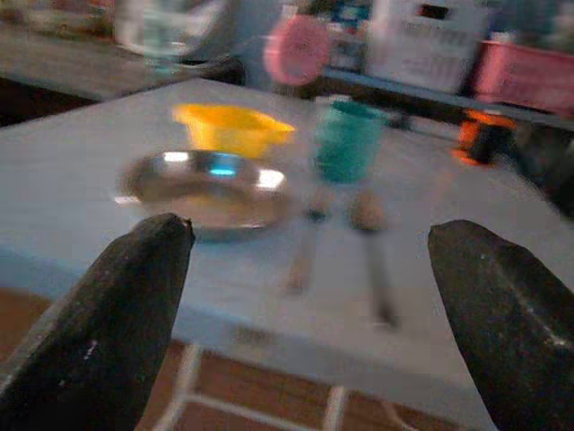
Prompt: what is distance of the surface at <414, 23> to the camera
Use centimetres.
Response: approx. 79.7 centimetres

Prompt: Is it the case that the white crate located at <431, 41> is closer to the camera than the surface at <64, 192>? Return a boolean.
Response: false

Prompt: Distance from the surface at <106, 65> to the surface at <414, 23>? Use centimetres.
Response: approx. 71.3 centimetres

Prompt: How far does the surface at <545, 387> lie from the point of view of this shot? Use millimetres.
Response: approx. 59 millimetres

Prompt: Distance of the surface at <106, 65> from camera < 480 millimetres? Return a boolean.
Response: false

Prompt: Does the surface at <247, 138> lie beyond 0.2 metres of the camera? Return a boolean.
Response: true

